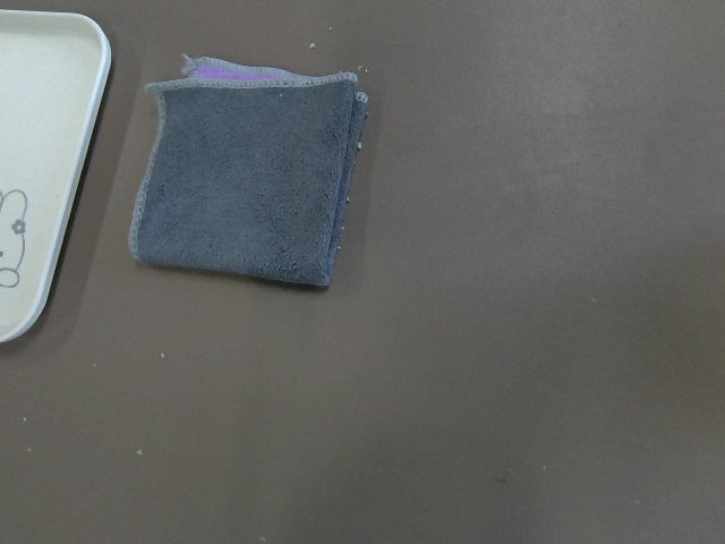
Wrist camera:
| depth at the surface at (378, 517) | 27.1 centimeters. |
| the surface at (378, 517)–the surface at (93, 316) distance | 20.6 centimeters. |
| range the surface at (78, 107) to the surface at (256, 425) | 24.2 centimeters. |
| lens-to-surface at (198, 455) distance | 29.4 centimeters. |
